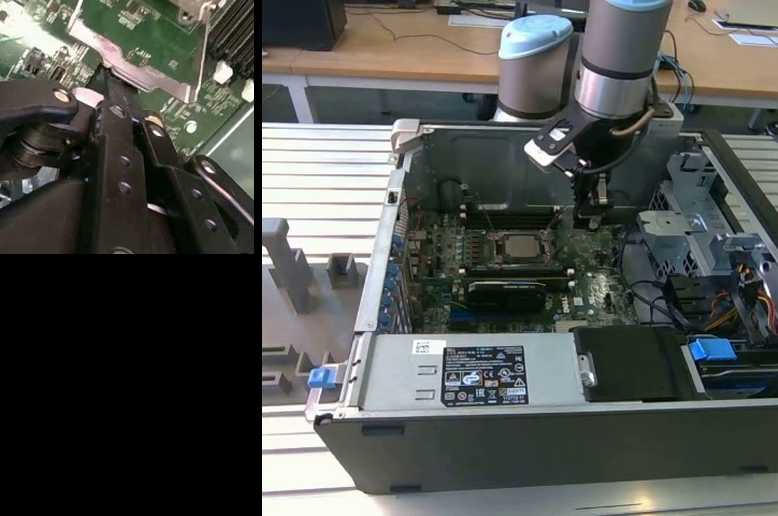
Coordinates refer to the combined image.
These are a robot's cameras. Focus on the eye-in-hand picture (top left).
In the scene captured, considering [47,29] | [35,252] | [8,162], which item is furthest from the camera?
[47,29]

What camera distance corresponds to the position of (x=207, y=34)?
0.198 m

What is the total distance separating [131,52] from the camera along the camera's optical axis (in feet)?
0.662

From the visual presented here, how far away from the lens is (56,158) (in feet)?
0.378

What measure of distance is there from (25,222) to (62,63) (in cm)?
14.3

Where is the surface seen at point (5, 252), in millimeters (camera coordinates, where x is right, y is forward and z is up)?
(-20, 61, -21)

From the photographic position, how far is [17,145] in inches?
4.31

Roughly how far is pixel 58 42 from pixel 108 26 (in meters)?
0.028

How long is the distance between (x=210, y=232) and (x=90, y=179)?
0.096 feet

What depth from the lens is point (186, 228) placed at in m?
0.085

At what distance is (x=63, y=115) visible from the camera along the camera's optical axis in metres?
0.111

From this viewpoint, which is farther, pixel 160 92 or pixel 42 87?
pixel 160 92

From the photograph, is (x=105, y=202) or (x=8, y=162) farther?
(x=8, y=162)

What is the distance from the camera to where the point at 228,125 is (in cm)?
23.1

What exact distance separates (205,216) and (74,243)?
3.4 cm

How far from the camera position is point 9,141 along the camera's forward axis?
10.8 centimetres

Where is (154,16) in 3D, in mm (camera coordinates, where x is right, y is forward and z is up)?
(14, 192, 58)
